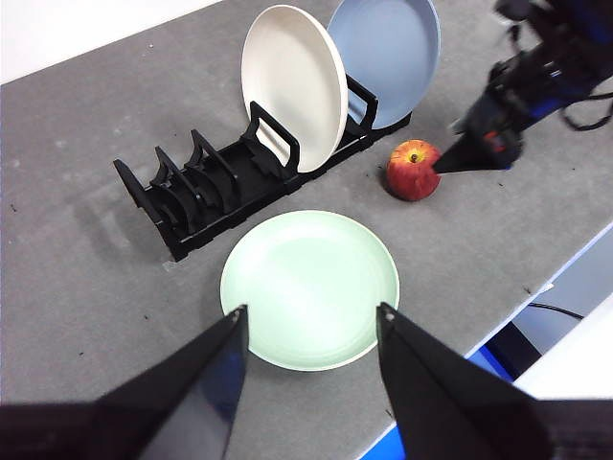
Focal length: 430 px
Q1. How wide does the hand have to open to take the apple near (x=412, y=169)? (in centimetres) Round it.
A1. 6

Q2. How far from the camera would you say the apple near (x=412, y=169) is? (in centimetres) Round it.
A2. 54

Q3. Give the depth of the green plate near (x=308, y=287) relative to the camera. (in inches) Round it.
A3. 20

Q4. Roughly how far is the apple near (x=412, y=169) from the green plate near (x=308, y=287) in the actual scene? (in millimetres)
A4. 193

